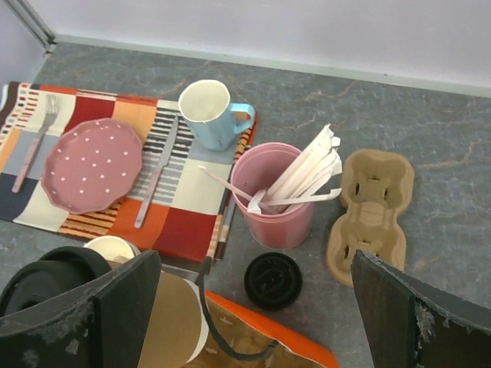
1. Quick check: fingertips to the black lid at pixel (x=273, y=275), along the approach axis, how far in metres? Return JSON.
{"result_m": 0.183}
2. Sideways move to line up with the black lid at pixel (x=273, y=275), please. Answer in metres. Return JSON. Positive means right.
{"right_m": 0.025}
